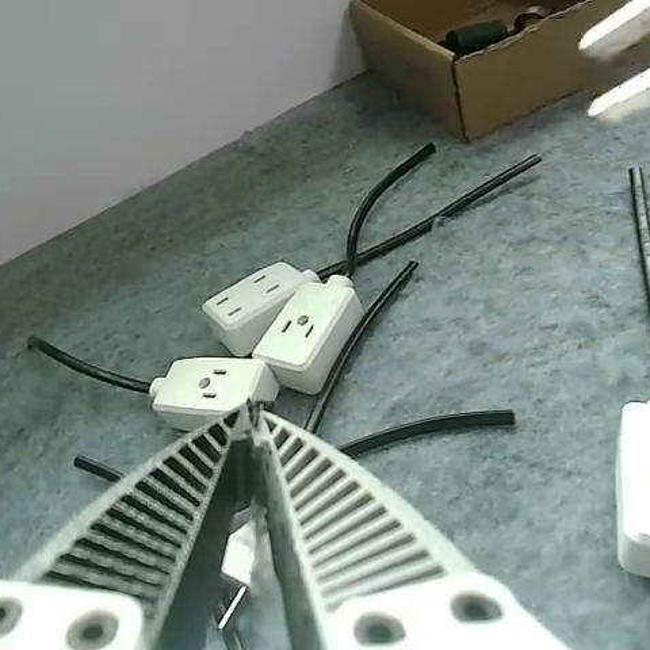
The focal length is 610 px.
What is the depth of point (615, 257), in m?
0.25
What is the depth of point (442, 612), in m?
0.07
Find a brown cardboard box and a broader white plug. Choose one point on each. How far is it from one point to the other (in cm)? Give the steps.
Brown cardboard box: pixel (481, 91), depth ≈ 32.9 cm
Broader white plug: pixel (198, 392), depth ≈ 25.5 cm
Offset across the image ≈ 21.0 cm
Depth offset = 32.9 − 25.5 = 7.4 cm
Straight-line distance = √(offset across the image² + depth offset²) = √(21.0² + 7.4²) = 22.3 cm
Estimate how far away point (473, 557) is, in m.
0.19
